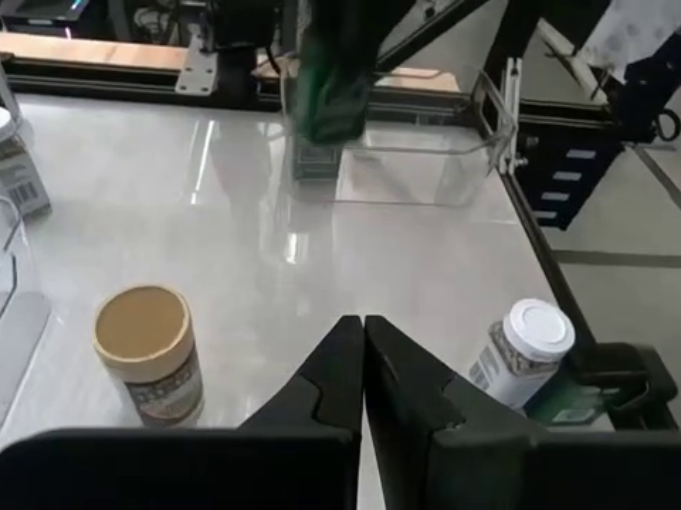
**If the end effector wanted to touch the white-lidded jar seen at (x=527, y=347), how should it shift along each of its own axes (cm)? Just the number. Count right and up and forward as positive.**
12.4, -10.3, 16.9

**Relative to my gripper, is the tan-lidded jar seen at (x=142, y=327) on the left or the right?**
left

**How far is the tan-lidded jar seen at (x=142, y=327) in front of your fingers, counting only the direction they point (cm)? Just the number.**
16.0

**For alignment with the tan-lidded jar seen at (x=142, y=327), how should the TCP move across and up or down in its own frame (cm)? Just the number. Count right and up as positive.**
-12.5, -8.4

